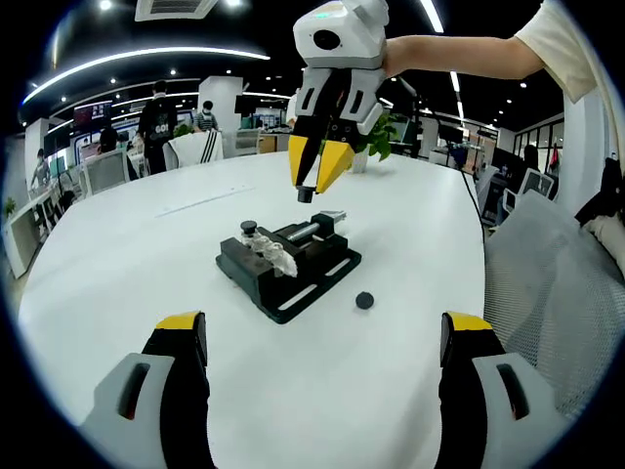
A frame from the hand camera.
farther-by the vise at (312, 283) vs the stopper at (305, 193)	5.4 centimetres.
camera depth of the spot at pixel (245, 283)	19.5 centimetres.
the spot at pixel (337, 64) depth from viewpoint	15.1 centimetres.
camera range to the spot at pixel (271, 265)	19.4 centimetres.
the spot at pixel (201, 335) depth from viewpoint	8.2 centimetres.
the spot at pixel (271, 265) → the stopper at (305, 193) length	7.5 centimetres.
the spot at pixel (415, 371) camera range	13.1 centimetres.
